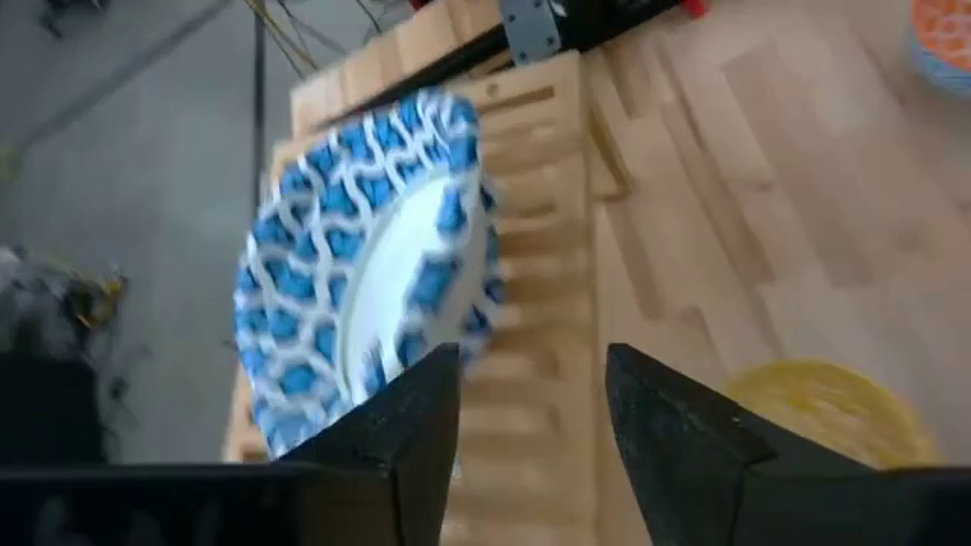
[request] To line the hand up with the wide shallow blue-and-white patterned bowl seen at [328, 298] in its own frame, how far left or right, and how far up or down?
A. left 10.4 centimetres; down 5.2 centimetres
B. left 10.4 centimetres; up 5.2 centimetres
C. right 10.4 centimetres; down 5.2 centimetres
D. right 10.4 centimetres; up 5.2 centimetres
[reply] A
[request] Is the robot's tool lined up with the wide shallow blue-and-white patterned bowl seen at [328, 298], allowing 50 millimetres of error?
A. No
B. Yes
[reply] A
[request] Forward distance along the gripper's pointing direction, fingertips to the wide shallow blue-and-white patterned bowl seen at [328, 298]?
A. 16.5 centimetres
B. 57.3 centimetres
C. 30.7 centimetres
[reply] A
